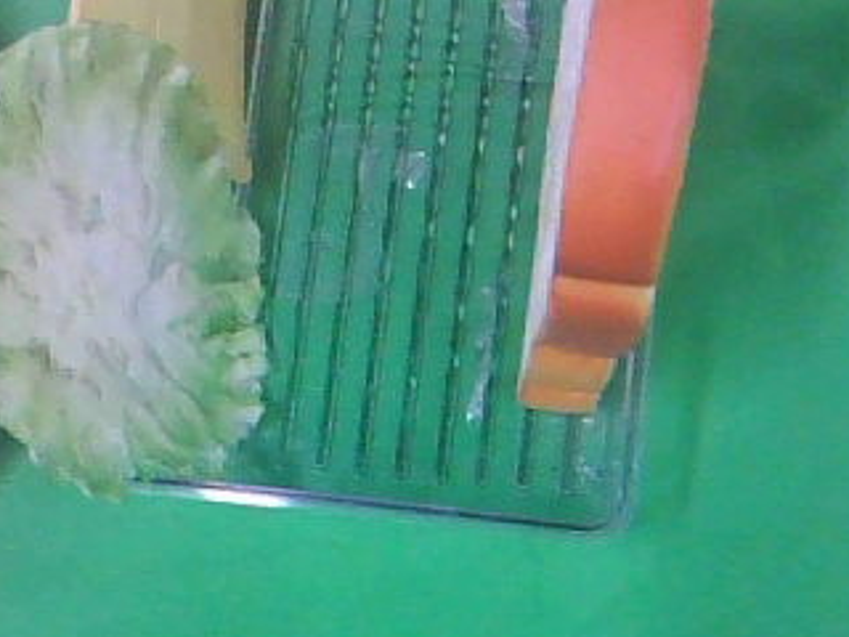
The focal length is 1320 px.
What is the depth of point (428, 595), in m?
0.350
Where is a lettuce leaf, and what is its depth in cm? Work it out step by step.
Pixel: (99, 256)
Edges: (32, 34), (146, 479)
Size in pixels = √((146 - 32)² + (479 - 34)²) = 459 px
True size ≈ 10.2 cm
Depth = focal length × true size / size in pixels = 1320 × 10.2 / 459 = 29.3 cm
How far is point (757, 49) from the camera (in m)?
0.355
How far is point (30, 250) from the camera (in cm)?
29.0
